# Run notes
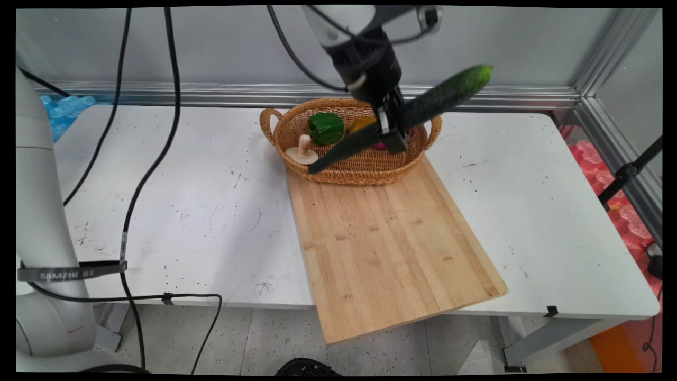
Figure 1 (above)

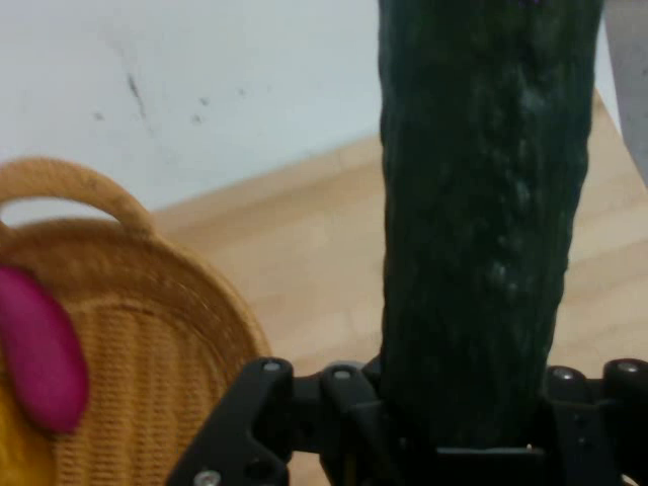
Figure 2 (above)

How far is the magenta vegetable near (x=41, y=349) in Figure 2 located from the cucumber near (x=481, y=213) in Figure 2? 35.1 cm
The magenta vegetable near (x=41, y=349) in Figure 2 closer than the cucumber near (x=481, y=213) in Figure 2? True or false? False
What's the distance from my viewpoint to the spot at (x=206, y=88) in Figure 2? 48.1 cm
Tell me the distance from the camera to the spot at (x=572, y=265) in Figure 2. 43.1 cm
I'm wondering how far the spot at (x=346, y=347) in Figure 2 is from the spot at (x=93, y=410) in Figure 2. 17.5 cm
